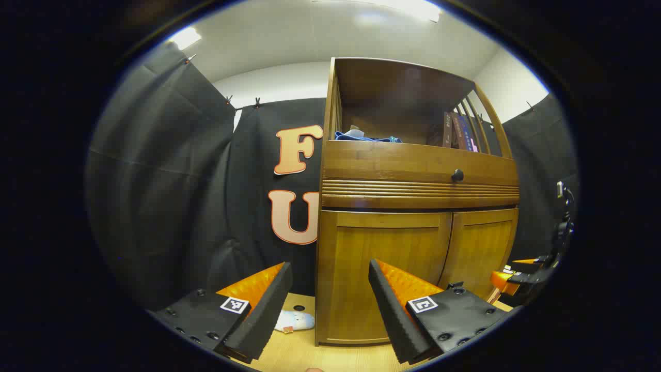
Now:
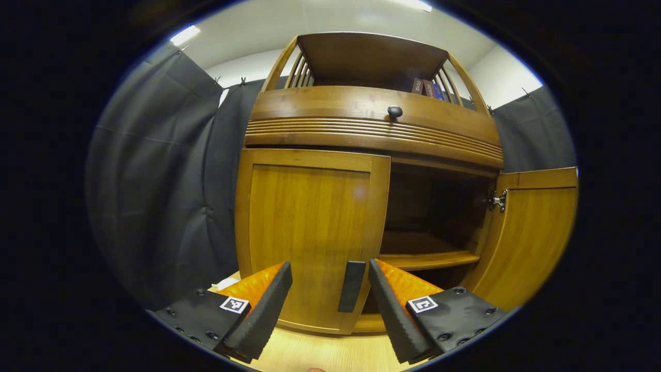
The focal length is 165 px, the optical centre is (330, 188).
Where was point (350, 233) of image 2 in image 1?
[425, 265]
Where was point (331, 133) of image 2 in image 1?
[418, 197]
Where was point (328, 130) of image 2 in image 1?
[415, 195]
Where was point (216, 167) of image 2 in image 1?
[241, 198]
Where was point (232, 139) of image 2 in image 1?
[255, 168]
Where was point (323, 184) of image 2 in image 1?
[411, 236]
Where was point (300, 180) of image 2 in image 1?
[395, 236]
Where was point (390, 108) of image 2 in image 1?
[455, 173]
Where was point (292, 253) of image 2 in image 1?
hidden
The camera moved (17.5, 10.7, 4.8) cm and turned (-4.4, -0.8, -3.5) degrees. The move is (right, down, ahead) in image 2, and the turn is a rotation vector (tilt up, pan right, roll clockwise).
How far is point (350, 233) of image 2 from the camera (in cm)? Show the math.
Same point in image 1: (425, 265)
Lens distortion: too large to triangulate
Depth ≈ 25.5 cm
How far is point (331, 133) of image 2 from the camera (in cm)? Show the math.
Same point in image 1: (418, 197)
Lens distortion: too large to triangulate
Depth ≈ 24.5 cm
